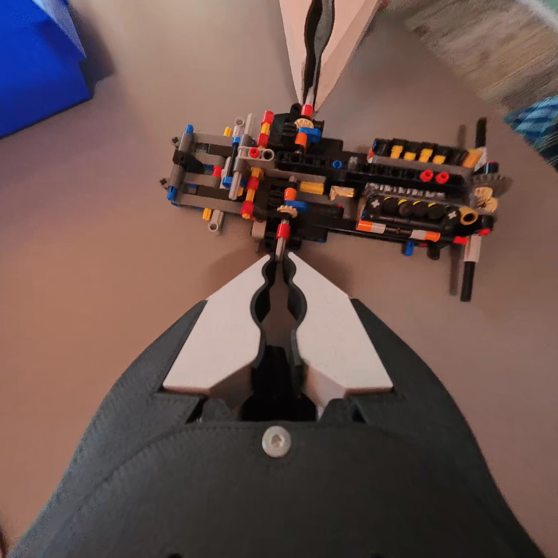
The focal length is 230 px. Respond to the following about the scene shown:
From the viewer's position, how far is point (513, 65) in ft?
3.393

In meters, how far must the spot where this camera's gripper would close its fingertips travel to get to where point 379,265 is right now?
0.066

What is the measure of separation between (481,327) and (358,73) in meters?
0.204

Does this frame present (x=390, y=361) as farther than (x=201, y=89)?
No

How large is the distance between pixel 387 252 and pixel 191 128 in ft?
0.523

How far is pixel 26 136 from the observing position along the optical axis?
0.634 feet

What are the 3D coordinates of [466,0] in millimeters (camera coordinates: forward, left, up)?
(1123, -900, 1338)

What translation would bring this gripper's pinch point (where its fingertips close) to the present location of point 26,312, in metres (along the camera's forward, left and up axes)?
(0.013, 0.177, -0.039)

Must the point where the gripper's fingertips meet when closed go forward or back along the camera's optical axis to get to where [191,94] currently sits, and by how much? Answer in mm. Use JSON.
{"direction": "forward", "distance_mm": 39}

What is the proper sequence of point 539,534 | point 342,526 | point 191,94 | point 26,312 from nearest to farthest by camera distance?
point 342,526, point 539,534, point 26,312, point 191,94

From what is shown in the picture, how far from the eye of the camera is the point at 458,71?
41.33 inches

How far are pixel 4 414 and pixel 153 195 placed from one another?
174 mm

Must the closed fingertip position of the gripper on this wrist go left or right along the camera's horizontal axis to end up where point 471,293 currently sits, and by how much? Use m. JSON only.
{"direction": "right", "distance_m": 0.120}

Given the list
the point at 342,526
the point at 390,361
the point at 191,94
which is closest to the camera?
the point at 342,526

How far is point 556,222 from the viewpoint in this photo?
0.151 metres

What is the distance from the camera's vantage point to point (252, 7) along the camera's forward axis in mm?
204

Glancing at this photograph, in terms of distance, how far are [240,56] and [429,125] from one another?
0.531ft

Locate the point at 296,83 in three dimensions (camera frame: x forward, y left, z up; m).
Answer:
(0.152, -0.012, 0.127)

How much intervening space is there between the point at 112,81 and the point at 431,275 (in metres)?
0.294

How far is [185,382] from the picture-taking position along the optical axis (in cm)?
6.4

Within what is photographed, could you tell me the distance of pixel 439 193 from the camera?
140mm

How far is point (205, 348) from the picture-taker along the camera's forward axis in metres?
0.074

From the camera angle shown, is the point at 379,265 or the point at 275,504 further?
the point at 379,265

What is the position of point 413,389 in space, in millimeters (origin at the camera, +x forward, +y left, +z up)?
(63, -36, -30)

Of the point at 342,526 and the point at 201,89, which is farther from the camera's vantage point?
the point at 201,89

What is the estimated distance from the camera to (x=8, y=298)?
16.7 cm

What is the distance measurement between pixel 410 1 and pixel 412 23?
14.7 cm
